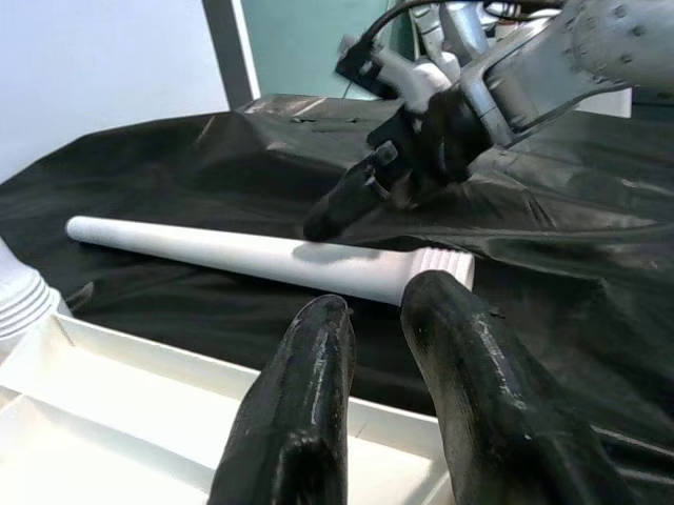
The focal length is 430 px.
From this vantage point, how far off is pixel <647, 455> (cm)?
21.7 centimeters.

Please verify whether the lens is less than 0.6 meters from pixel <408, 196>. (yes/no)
Yes.

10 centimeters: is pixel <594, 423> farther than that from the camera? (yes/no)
Yes.

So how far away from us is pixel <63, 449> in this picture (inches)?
9.4 inches.

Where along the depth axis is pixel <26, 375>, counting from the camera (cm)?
26.2 centimeters.

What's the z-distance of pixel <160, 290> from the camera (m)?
0.340 meters.

